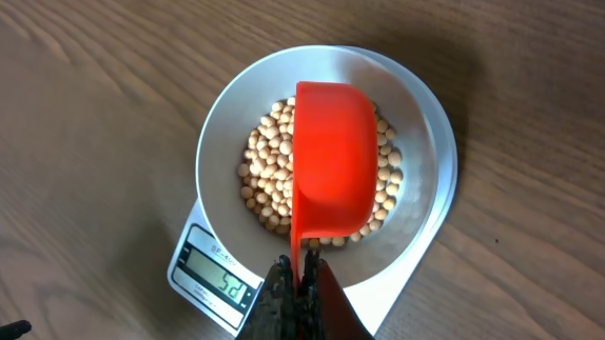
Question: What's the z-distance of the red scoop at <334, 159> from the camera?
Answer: around 10.0 cm

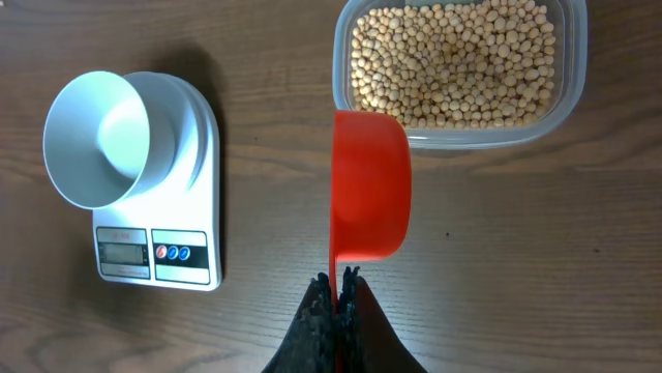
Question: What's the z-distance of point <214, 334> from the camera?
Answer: around 34.9 cm

